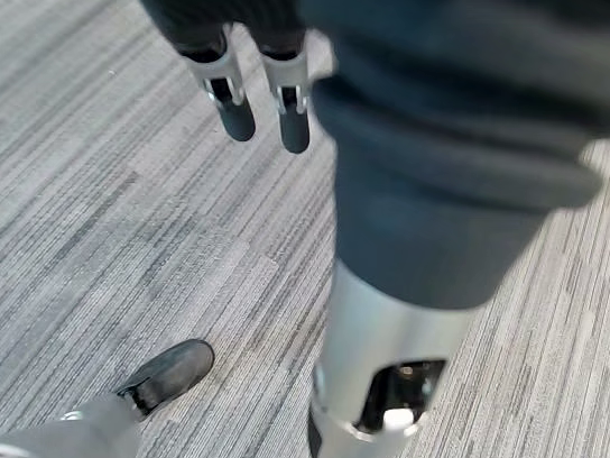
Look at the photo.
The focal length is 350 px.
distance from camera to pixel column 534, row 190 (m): 0.09
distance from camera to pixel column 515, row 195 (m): 0.10
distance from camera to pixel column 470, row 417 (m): 0.67
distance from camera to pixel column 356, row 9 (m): 0.09
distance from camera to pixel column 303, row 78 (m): 0.15
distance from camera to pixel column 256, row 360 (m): 0.59
